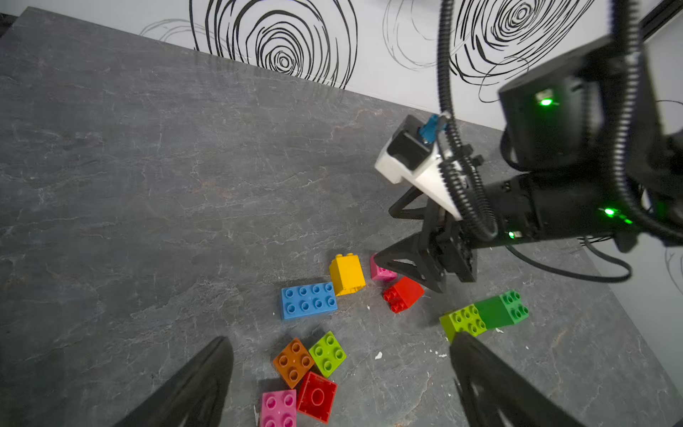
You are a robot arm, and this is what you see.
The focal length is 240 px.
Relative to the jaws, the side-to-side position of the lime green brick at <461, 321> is 15 cm to the right.
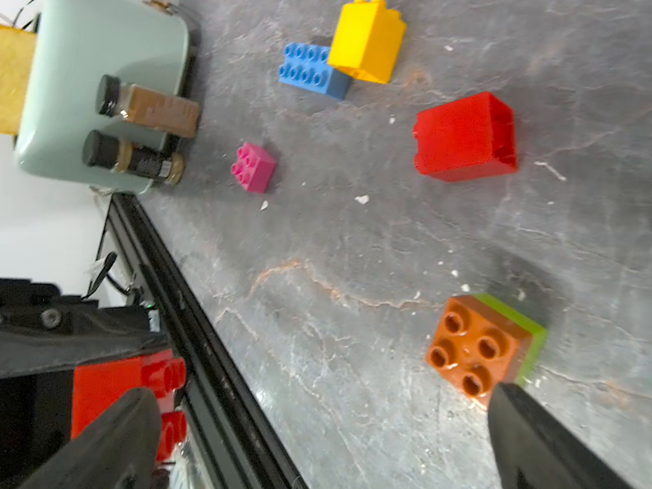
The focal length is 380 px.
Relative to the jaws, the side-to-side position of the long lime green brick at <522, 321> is 9 cm to the right.
